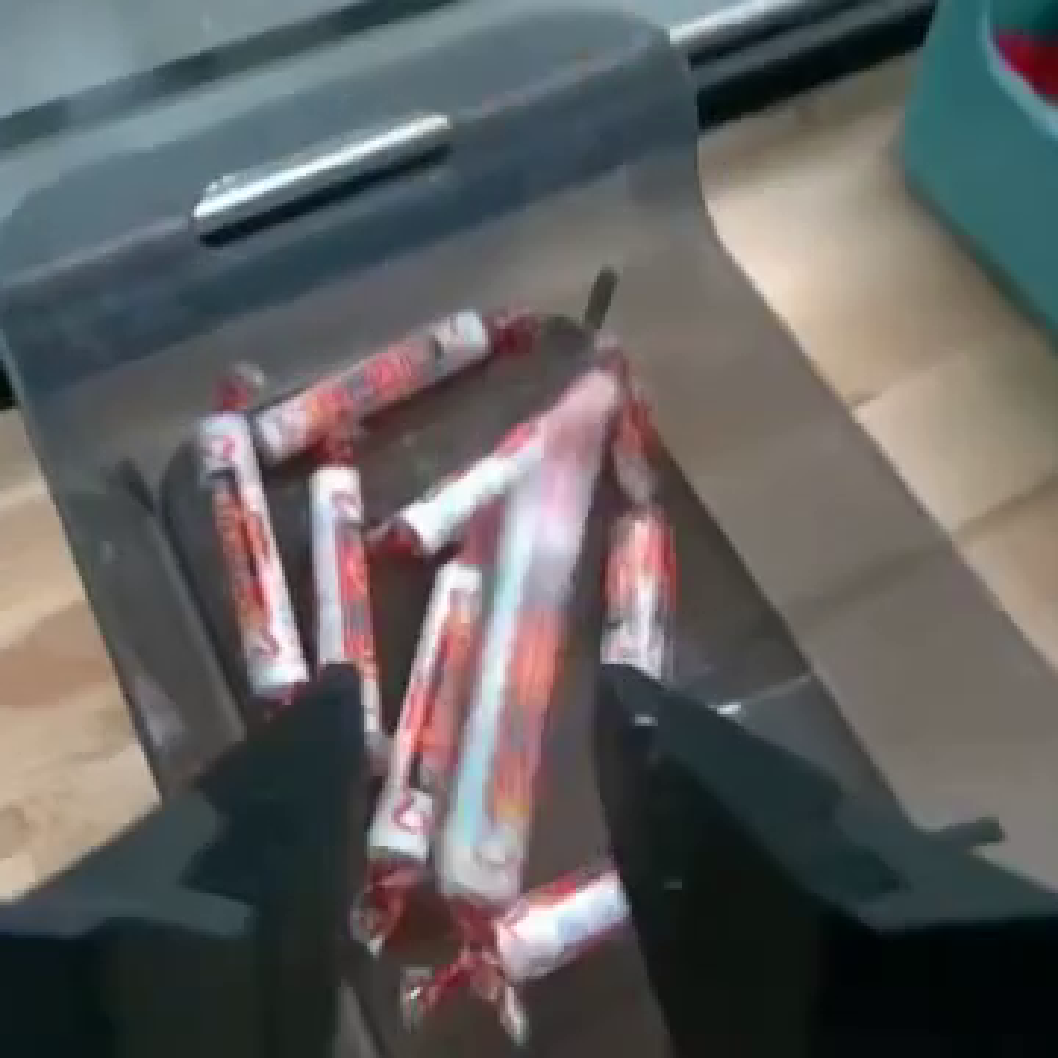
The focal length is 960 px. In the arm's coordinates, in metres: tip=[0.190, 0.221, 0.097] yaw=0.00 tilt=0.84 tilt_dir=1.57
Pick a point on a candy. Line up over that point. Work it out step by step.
Candy: at (404, 368)
Going straight down, the gripper lands at: (450, 841)
Offset right in the picture ≈ -0.009 m
Offset up in the picture ≈ 0.111 m
Picture right, in the arm's axes = (cos(yaw), sin(yaw)) = (cos(0.00), sin(0.00)) = (1.000, 0.000)
Picture up, in the arm's axes = (-sin(yaw), cos(yaw)) = (0.000, 1.000)
Move = offset right * picture right + offset up * picture up = -0.009 * (1.000, 0.000) + 0.111 * (0.000, 1.000) = (-0.009, 0.111) m
Target = tip + move = (0.190, 0.221) + (-0.009, 0.111) = (0.181, 0.332) m
Length of the move = sqrt((-0.009)^2 + 0.111^2) = 0.111 m
Lined up already (within 0.02 m)? 0.111 >= 0.02, so no
